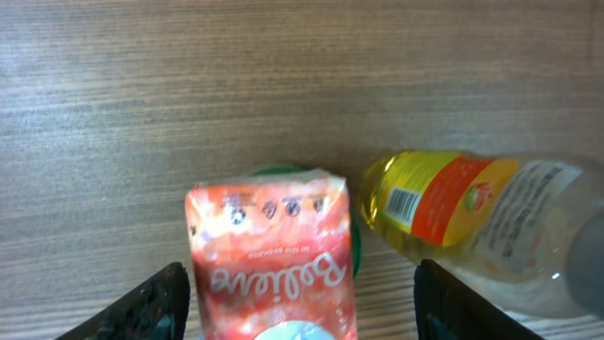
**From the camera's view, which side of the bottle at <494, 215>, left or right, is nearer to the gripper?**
Left.

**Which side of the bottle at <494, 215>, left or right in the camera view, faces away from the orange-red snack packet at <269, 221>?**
Right.

